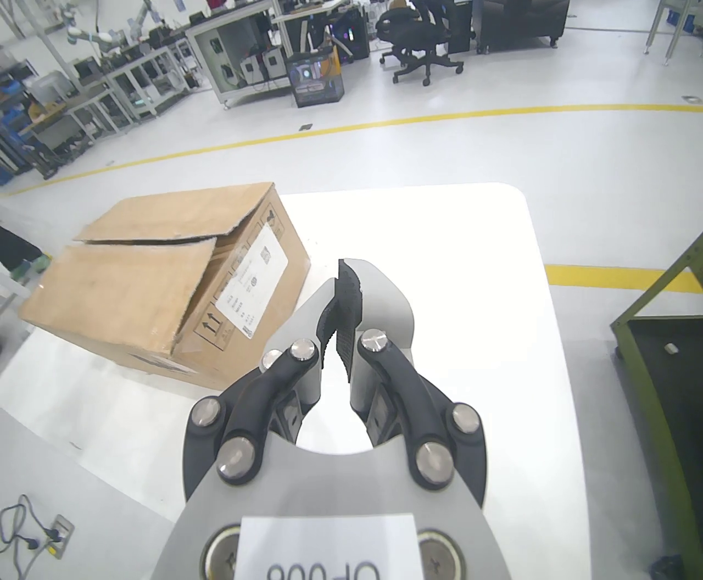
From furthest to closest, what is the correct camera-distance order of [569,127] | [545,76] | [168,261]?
[545,76], [569,127], [168,261]

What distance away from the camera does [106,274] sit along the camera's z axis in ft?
0.97

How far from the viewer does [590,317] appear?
2.767 ft

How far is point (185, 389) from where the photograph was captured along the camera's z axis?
1.243 feet

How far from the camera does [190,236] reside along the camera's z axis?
29.6 centimetres

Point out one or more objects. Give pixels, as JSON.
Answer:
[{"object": "dark green cart", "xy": [659, 341]}]

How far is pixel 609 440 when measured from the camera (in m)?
0.65

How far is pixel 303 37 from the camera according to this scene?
2458mm

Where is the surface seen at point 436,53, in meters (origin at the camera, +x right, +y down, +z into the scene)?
(0.995, -2.370, 2.599)

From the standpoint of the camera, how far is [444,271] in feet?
1.30

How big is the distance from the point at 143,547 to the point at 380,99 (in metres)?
3.15

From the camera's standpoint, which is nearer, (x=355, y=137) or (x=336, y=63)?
(x=355, y=137)

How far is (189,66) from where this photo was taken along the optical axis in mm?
4453

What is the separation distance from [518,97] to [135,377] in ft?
8.88

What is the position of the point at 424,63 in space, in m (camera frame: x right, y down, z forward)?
(0.786, -2.062, 2.391)

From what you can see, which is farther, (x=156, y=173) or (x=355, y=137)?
(x=156, y=173)

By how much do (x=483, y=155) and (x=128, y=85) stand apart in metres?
5.19

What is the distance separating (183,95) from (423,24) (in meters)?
4.15
